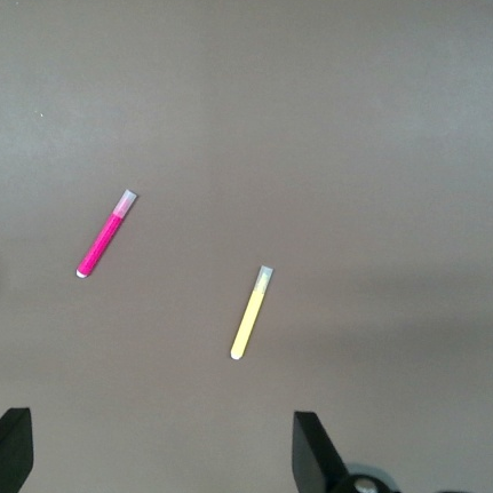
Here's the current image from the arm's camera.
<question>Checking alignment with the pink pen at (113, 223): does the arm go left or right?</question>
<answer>Left.</answer>
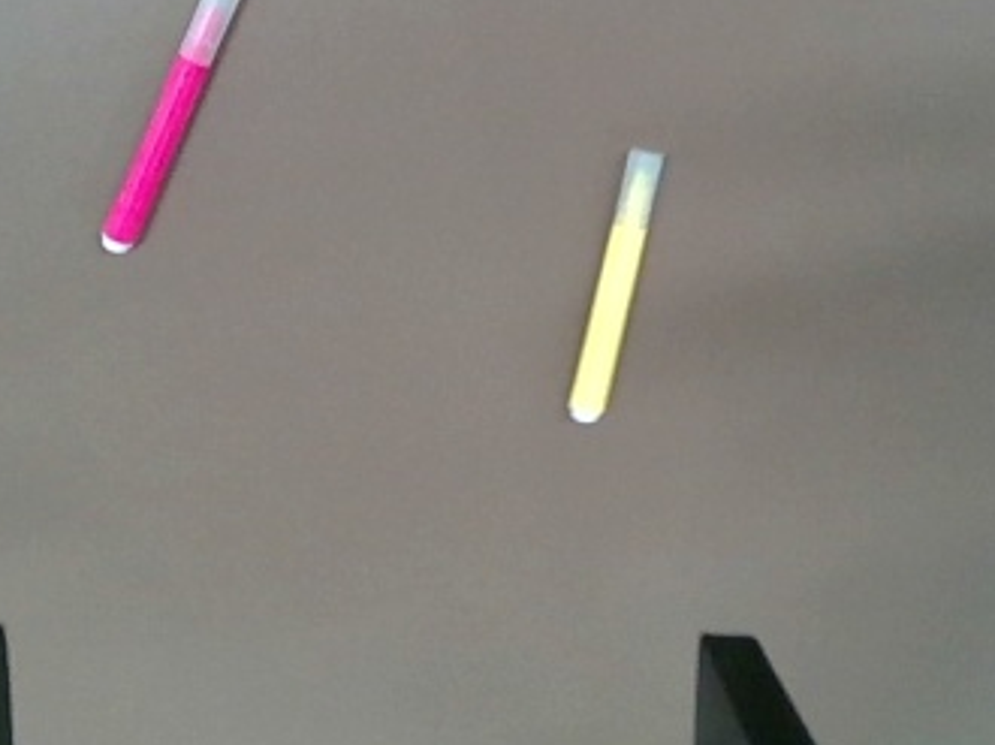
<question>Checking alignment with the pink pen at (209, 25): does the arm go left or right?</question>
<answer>Left.</answer>
